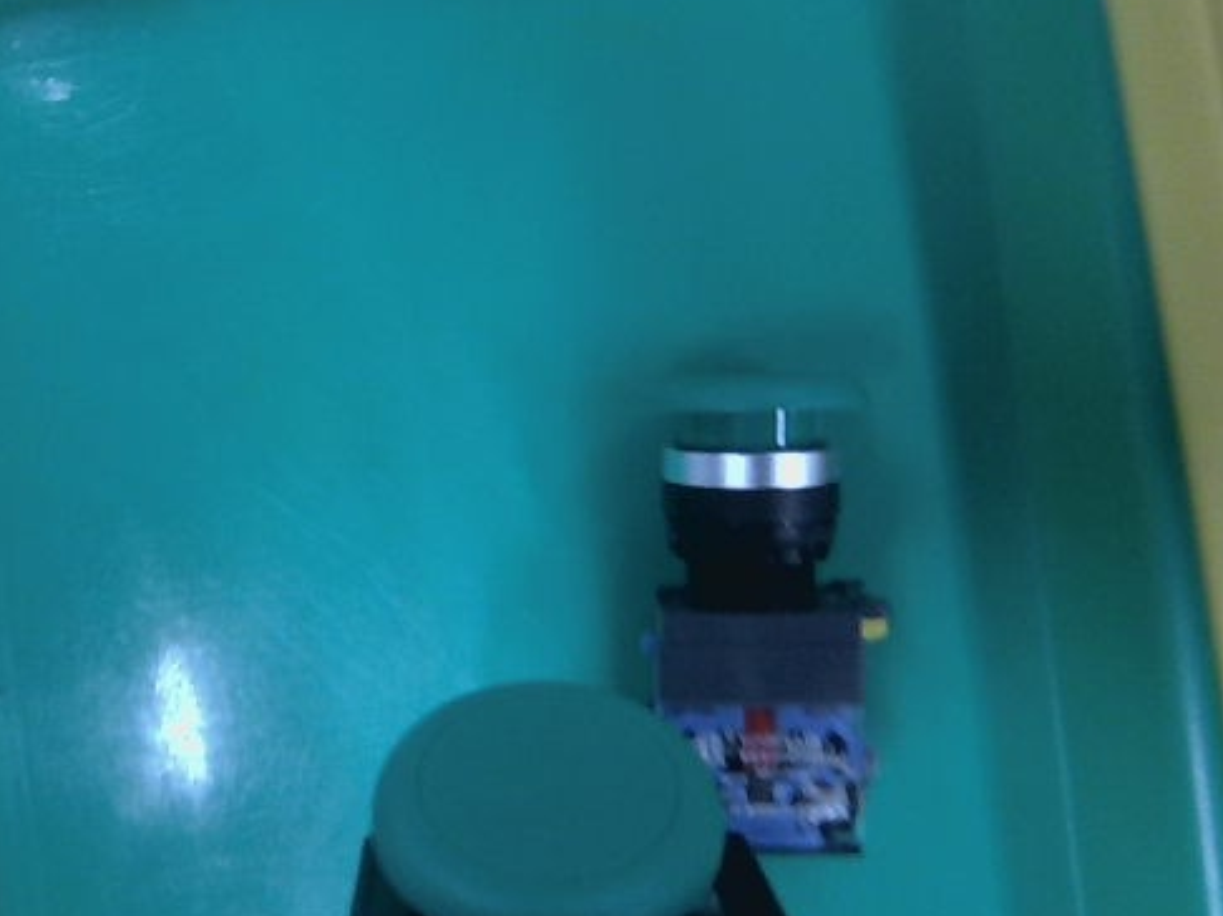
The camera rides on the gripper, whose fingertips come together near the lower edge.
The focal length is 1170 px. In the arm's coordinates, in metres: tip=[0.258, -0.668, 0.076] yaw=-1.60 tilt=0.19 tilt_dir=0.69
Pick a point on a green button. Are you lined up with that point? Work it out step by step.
Green button: pixel (544, 826)
Spot straight below the gripper: (554, 904)
Gap right in the image ≈ 0.001 m
Gap up in the image ≈ 0.018 m
Image right, in the arm's axes = (cos(yaw), sin(yaw)) = (cos(-1.60), sin(-1.60)) = (-0.029, -1.000)
Image up, in the arm's axes = (-sin(yaw), cos(yaw)) = (1.000, -0.029)
Move = gap right × image right + gap up × image up = 0.001 × (-0.029, -1.000) + 0.018 × (1.000, -0.029) = (0.018, -0.002) m
Target = tip + move = (0.258, -0.668) + (0.018, -0.002) = (0.276, -0.670) m
Distance to move = √(0.018² + (-0.002)²) = 0.018 m
Lined up (within 0.02 m)? 0.018 < 0.02, so yes
